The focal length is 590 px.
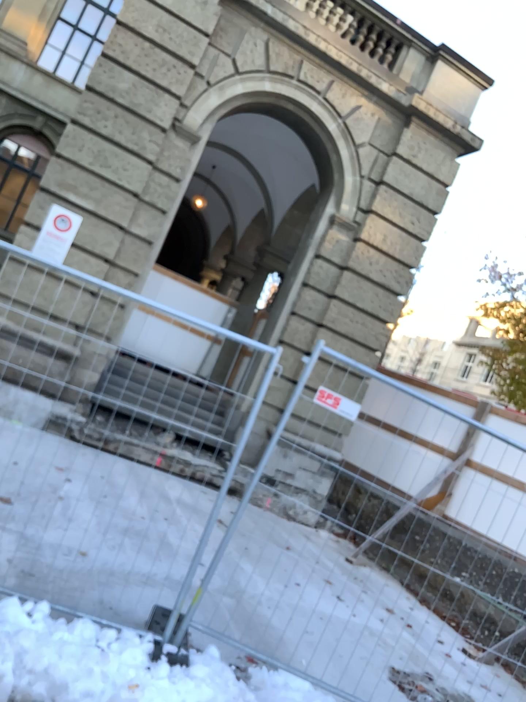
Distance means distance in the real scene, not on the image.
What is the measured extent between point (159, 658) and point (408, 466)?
5.87 feet

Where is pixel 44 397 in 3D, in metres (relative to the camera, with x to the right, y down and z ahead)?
(-1.24, 0.31, 3.35)

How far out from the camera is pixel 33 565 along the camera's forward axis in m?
4.01

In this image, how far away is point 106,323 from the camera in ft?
11.0

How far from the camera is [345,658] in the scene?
3.99m

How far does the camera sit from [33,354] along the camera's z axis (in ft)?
10.9

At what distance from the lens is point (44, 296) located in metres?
3.30

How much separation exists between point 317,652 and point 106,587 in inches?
61.2

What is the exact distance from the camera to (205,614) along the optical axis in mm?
4195

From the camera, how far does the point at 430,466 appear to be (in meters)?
3.53

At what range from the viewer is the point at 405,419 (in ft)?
11.7

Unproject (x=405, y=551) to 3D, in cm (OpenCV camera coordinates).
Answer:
(85, 124, 353)

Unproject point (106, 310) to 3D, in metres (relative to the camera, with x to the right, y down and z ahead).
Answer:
(-0.88, -0.19, 3.34)

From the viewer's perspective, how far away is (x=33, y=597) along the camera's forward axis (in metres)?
3.79
